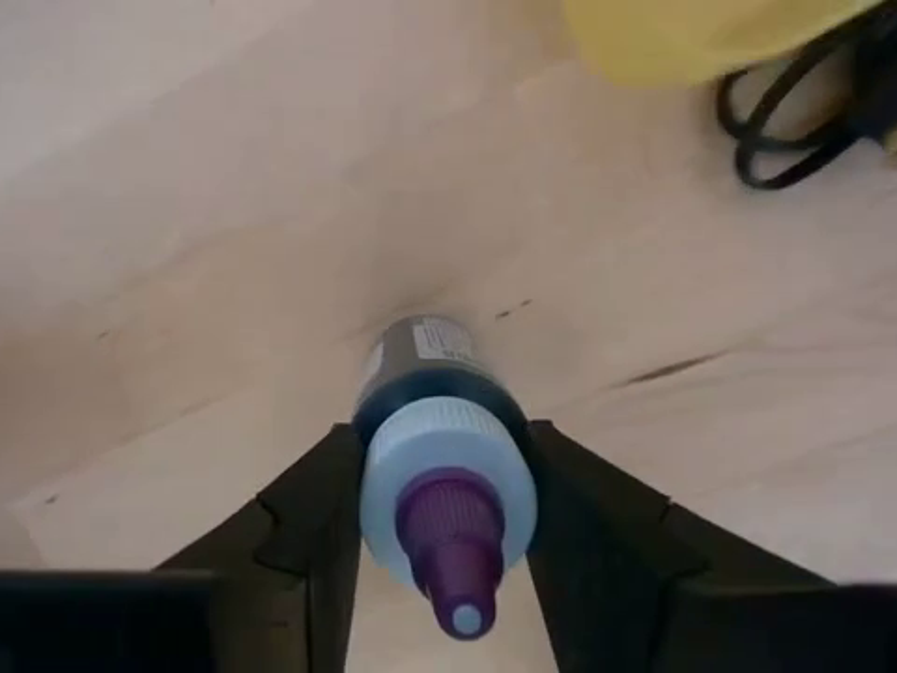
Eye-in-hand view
Length of the purple-tipped bottle near (447, 507) (longest side) in metres? Round it. Leave out the unit.

0.02

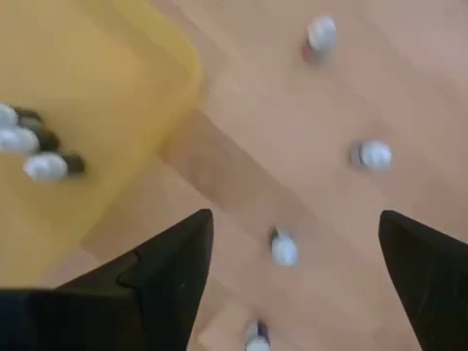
Length of the small white-capped bottle near (50, 166) (longest side) in metres? Round it. Leave out the unit.

0.04

